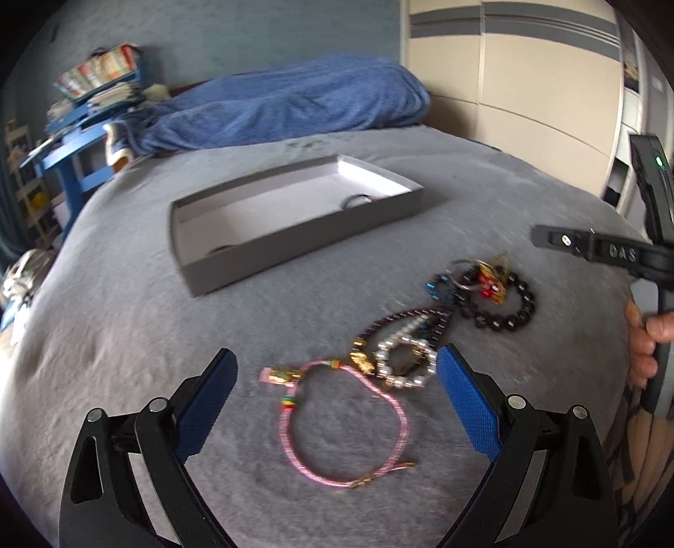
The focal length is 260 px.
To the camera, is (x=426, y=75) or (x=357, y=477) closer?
(x=357, y=477)

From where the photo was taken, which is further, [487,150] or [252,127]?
[252,127]

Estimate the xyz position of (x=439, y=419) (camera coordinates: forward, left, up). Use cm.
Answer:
(12.7, -6.0, -8.2)

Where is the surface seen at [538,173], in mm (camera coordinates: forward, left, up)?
(533, -580, 301)

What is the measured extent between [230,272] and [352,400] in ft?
0.49

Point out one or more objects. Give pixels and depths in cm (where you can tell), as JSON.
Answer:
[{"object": "pearl bracelet", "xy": [405, 363]}, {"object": "grey shallow box", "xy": [295, 236], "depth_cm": 23.4}, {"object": "blue blanket", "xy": [287, 110], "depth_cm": 84.1}, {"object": "dark bead strand", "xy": [391, 319]}, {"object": "pink cord bracelet", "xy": [341, 426]}, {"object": "black bead bracelet", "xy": [506, 308]}]

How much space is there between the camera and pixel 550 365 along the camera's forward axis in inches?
5.52

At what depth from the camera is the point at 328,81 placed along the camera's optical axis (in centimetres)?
89.3

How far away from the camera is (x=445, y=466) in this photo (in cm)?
10.3

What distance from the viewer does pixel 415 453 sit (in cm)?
11.3

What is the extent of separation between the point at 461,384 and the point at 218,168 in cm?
63.5

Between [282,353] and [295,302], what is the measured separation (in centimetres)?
5.0

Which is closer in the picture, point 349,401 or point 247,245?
point 349,401

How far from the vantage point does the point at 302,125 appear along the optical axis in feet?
2.87

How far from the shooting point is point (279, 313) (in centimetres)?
19.7

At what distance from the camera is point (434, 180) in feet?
1.43

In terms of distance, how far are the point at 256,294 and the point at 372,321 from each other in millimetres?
99

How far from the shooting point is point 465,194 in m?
0.39
